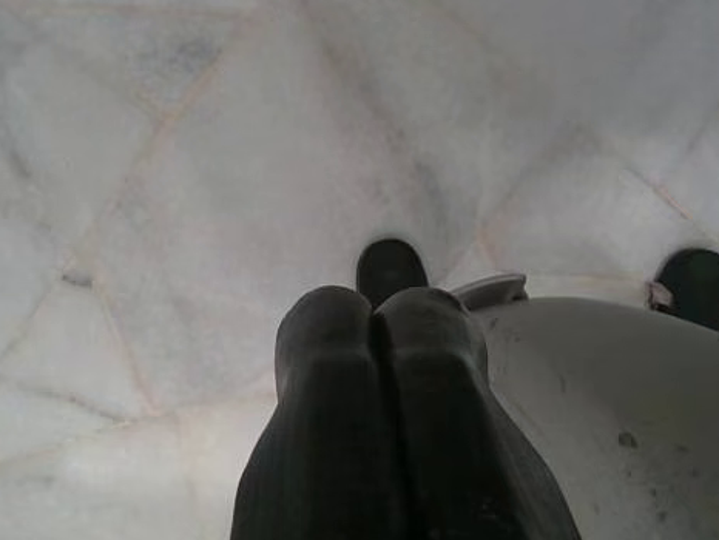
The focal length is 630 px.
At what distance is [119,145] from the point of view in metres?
0.588

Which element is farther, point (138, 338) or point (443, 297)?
point (138, 338)

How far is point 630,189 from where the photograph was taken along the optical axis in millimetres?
595

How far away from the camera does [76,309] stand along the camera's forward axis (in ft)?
1.989

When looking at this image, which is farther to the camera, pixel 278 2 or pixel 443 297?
pixel 278 2

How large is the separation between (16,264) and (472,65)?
0.481 metres

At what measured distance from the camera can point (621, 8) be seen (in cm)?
57.8

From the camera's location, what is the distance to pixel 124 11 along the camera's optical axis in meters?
0.575

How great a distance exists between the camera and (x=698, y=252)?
600mm

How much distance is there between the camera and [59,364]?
612 mm

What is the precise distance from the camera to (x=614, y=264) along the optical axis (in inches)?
23.67

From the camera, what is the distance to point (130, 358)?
61.1cm

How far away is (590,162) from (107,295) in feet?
1.575

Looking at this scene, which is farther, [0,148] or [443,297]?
[0,148]

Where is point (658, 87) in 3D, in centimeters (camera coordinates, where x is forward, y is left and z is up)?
(58.6, -27.2, 16.6)

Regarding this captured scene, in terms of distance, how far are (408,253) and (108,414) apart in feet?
1.123

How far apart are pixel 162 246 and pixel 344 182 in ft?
0.613

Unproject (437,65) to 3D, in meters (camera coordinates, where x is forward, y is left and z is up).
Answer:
(0.581, -0.070, 0.187)

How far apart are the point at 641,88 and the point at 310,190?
31.6cm

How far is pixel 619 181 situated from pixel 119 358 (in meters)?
0.512

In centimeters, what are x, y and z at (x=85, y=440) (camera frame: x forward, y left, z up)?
(61.9, 28.2, -17.6)
